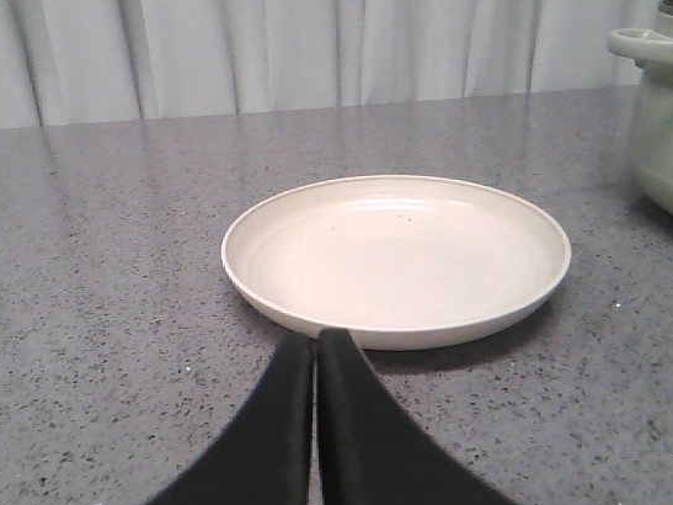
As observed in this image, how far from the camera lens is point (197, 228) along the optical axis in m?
0.448

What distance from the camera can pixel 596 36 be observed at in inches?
29.56

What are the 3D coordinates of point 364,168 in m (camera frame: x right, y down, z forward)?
(0.026, -0.077, 0.553)

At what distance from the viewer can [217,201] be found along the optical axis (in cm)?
49.2

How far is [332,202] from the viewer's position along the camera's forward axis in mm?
434

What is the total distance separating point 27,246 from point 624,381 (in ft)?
1.264

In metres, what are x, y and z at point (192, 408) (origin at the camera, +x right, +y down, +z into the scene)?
(-0.064, 0.070, 0.275)

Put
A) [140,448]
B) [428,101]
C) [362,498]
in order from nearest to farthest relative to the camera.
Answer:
1. [362,498]
2. [140,448]
3. [428,101]

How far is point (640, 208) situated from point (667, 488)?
260 mm

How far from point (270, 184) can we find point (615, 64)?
1.681 feet

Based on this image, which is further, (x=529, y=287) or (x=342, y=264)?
(x=342, y=264)

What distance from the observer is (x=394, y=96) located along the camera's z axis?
0.766 m

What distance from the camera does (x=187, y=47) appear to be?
0.712 m

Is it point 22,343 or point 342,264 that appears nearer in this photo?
point 22,343

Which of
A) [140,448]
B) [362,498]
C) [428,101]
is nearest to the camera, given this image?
[362,498]

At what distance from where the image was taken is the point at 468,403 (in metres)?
0.270

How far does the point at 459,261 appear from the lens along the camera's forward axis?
371 millimetres

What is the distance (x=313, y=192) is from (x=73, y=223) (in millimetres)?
192

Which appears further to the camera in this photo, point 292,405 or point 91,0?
point 91,0

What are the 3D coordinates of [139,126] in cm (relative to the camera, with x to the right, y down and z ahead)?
(-23.7, -15.2, 71.7)

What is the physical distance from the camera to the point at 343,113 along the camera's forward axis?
0.730m

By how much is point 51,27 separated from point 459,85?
497 millimetres

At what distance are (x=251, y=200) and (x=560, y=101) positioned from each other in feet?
1.417
